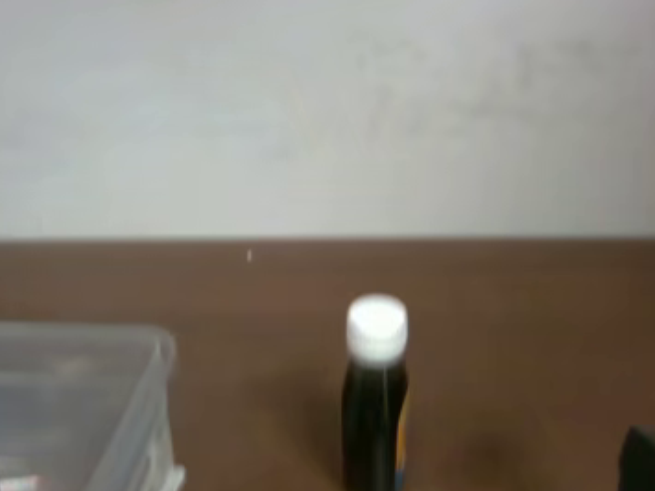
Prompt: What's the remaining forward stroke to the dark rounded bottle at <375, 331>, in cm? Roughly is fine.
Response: 18

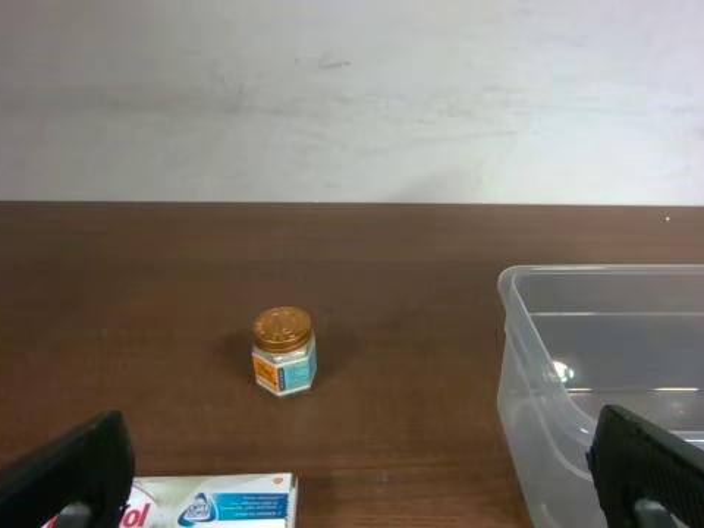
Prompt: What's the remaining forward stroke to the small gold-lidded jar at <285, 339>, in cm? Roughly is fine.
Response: 19

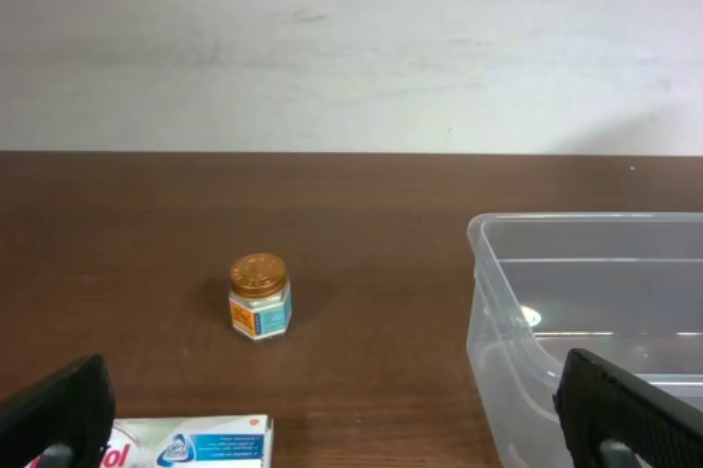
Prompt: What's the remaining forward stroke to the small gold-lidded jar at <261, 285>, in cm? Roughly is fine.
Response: 19

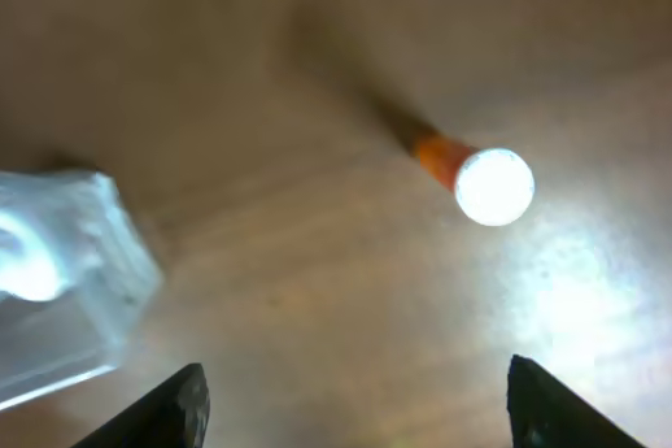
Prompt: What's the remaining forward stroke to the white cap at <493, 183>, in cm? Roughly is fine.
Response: 11

